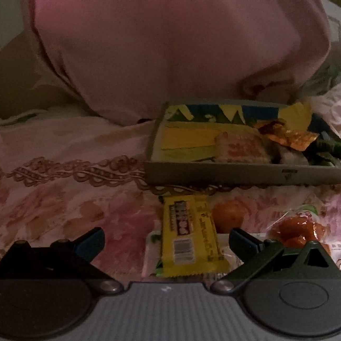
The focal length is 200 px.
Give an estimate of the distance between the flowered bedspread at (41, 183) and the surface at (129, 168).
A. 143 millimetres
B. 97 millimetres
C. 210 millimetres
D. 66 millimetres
A

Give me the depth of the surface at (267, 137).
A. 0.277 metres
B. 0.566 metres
A

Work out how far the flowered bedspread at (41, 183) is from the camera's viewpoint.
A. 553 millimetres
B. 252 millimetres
B

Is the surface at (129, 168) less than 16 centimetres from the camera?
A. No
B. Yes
A

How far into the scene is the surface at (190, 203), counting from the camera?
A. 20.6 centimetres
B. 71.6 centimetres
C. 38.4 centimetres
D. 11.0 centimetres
A

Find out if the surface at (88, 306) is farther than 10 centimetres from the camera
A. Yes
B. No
B

